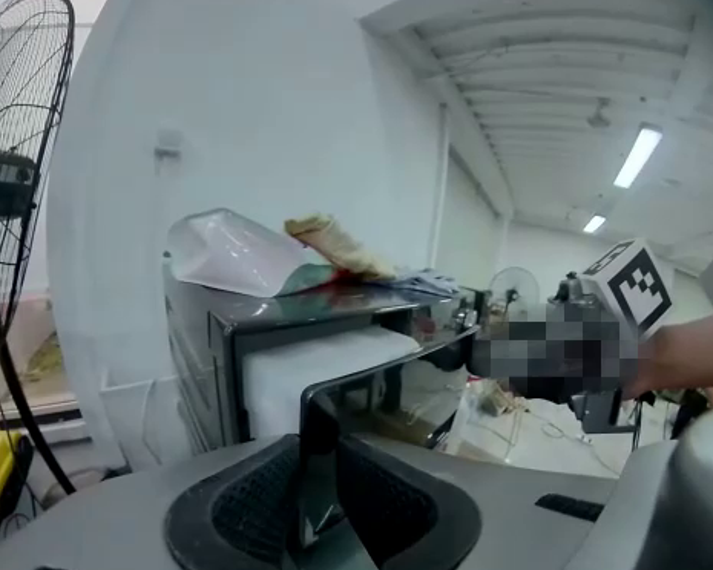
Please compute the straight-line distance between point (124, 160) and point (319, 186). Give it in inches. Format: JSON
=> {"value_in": 31.7}
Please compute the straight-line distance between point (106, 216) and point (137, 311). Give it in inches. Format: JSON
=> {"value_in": 13.0}
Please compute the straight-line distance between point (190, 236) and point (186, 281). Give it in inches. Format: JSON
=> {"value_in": 2.1}
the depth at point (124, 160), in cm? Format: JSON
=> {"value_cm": 48.0}
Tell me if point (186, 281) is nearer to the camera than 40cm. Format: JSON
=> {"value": true}
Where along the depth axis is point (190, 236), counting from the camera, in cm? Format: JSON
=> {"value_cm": 22.6}
